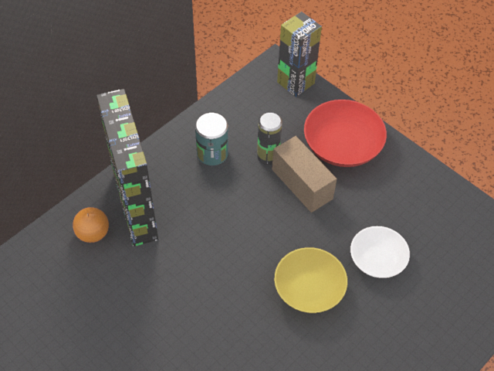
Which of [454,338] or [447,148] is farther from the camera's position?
[447,148]

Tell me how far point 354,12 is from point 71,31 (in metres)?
1.534

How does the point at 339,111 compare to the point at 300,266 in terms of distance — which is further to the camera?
the point at 339,111

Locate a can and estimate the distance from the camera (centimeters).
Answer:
(268, 137), 175.5 centimeters

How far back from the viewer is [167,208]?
1774 millimetres

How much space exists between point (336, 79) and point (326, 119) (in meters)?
1.121

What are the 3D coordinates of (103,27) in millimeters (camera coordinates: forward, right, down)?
(2055, -373, -412)

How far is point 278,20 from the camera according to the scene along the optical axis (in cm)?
316.3

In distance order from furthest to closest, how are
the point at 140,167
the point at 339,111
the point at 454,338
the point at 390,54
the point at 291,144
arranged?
the point at 390,54 → the point at 339,111 → the point at 291,144 → the point at 454,338 → the point at 140,167

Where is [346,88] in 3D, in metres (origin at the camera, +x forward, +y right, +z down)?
(2.963, 0.373, -0.364)

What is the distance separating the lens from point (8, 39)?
6.015 feet

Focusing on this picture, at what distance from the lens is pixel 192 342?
1593 millimetres

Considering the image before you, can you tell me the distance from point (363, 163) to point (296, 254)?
0.282 metres

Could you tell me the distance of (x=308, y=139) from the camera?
1.845m

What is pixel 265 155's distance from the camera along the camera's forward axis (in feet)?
5.949

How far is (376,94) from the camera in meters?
2.947

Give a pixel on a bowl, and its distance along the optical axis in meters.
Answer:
[345,133], 1.897 meters

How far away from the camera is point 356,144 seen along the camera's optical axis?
1.879 meters

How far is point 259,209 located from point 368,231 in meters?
0.248
